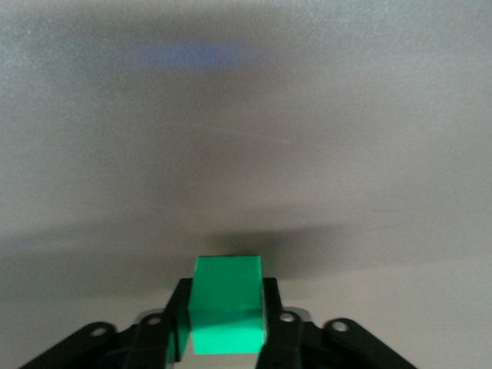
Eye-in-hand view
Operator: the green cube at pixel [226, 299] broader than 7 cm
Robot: No.
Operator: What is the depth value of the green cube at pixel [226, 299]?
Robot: 0.138 m.
